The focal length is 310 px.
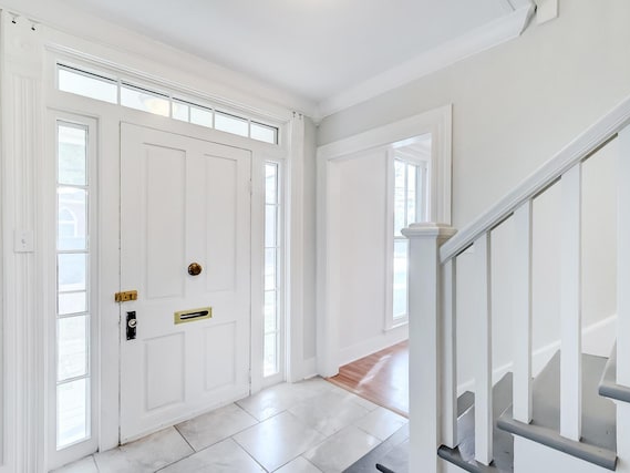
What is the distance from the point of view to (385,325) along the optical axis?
3.73 meters

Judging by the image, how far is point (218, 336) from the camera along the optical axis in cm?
244

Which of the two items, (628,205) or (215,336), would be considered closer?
(628,205)

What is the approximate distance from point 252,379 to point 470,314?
1770mm

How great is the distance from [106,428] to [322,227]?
208 centimetres

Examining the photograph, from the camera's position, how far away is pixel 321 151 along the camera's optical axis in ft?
9.65

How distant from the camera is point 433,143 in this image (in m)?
2.12

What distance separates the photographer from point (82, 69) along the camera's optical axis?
6.25 ft

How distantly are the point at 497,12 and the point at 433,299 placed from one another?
171 centimetres

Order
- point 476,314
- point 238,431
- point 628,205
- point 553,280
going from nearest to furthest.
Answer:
point 628,205 < point 476,314 < point 553,280 < point 238,431

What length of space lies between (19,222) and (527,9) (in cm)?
292

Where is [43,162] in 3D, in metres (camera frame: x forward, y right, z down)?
(1.73, -1.47, -0.40)

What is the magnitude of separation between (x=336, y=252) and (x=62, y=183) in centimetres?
206

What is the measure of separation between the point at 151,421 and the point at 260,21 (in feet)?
8.58

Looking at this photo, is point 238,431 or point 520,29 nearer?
point 520,29

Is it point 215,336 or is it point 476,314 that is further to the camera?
point 215,336

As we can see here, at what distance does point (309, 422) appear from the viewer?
2203mm

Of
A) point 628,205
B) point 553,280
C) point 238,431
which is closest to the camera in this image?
point 628,205

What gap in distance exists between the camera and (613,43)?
1473mm

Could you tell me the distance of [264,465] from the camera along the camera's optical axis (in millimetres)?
1797

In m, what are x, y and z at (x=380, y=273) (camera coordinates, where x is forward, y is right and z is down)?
(3.72, 0.78, 0.44)

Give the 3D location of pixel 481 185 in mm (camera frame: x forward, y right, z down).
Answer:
(1911, 1029, -315)

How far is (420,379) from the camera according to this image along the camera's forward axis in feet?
3.74
